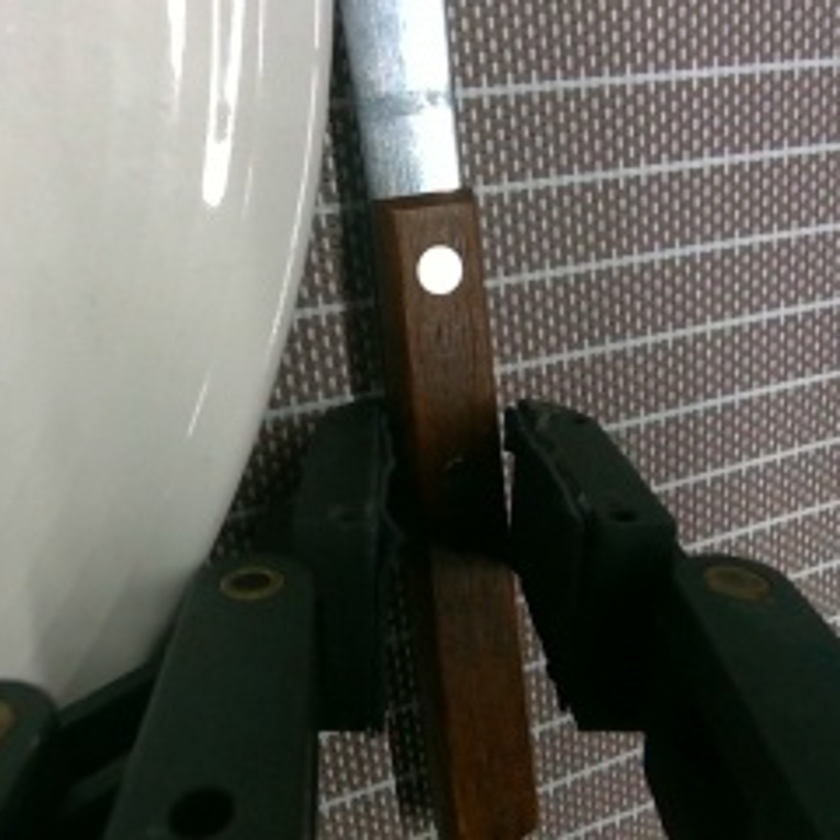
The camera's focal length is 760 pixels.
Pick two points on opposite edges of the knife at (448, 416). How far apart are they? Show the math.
Actual size ~ 1.2 cm
Edge pixels: (394, 422), (495, 411)
Apparent size = sqrt((495 - 394)**2 + (422 - 411)**2) = 102 px
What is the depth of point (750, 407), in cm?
12.9
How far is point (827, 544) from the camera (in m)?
0.143
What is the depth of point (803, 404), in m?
0.133
